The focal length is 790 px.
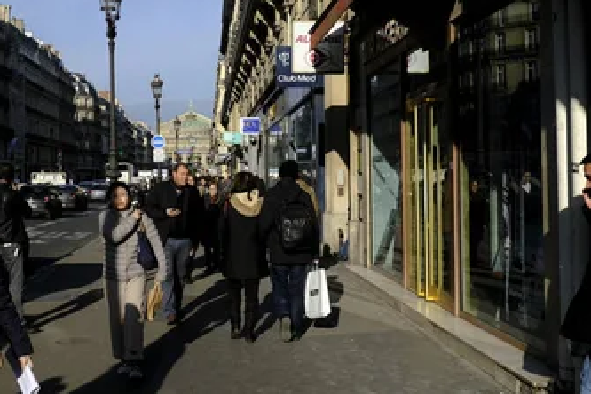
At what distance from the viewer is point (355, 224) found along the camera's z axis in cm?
1385

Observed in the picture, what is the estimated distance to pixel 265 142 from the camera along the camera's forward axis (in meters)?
28.7

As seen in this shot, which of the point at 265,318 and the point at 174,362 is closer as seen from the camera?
the point at 174,362

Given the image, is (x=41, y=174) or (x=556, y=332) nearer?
(x=556, y=332)

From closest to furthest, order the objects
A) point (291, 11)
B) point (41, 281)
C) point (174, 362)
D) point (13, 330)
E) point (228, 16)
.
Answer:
point (13, 330) < point (174, 362) < point (41, 281) < point (291, 11) < point (228, 16)

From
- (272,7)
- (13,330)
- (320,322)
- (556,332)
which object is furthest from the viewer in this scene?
(272,7)

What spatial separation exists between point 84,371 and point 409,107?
5371 mm

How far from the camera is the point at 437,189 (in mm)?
9229

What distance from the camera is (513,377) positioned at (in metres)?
6.01

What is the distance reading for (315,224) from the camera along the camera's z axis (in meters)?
8.24

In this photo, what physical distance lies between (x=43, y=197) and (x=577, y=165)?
31400mm

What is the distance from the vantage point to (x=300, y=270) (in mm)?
8295

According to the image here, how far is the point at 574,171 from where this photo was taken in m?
5.35

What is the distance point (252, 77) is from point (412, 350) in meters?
30.8

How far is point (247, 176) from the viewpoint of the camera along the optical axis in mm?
8287

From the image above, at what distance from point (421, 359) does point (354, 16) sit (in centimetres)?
718

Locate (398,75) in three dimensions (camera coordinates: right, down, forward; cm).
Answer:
(143, -169, 1085)

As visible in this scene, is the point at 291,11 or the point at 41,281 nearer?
the point at 41,281

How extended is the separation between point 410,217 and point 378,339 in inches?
107

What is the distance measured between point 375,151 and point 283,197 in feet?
14.5

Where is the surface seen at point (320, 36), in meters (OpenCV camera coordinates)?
(0.33, -2.10, 10.27)

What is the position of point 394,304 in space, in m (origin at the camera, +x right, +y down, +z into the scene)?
(1.26, 1.35, 9.95)

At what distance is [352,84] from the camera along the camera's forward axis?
13903 mm
